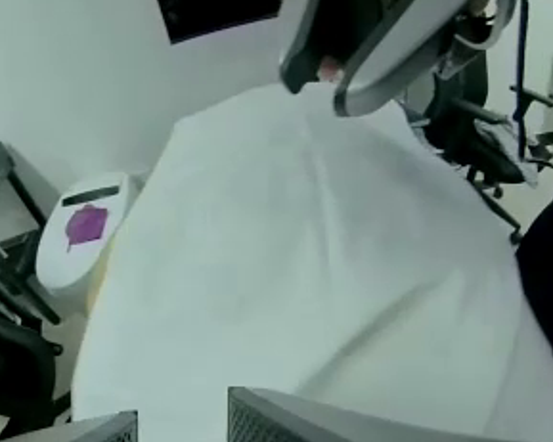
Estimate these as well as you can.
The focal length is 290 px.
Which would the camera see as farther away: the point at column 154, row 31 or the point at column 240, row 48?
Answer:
The point at column 240, row 48.
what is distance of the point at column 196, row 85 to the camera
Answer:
1164 millimeters.
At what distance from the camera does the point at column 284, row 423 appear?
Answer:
69 millimeters.
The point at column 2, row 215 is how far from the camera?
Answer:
1083 millimeters.
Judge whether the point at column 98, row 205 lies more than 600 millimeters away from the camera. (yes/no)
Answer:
Yes.
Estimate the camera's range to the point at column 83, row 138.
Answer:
1097 millimeters.
